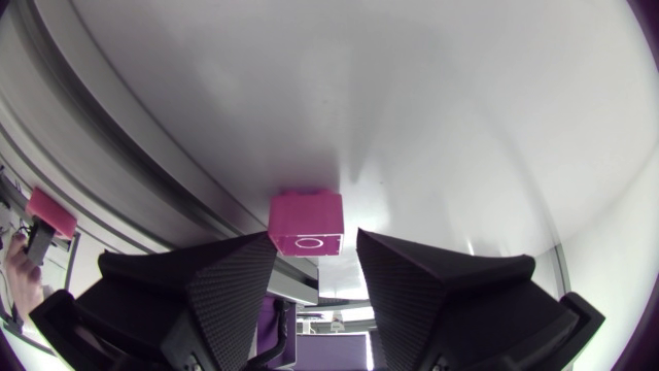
Give me the depth of the pink duplo brick located at (x=307, y=223). No need to be exact. ~11 centimetres.
Is the separation between pixel (x=347, y=208) and the camera under 8 centimetres? No.
How far off is pixel (x=170, y=130) from whoever took this picture? No need to be exact. ~7 centimetres.
